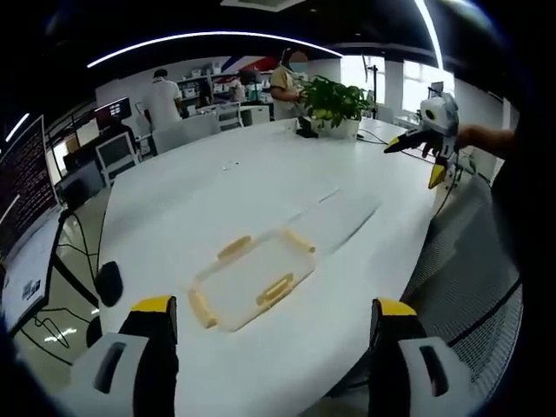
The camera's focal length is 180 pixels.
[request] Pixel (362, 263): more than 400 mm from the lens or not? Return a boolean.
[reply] False
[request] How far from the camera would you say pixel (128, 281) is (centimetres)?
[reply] Roughly 24.0 cm.
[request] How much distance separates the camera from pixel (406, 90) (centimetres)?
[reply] Roughly 299.3 cm.
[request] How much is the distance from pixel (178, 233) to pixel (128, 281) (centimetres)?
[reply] Roughly 15.0 cm.
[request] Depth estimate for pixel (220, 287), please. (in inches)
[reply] Roughly 9.6 in.
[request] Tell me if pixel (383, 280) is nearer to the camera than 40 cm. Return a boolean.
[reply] True
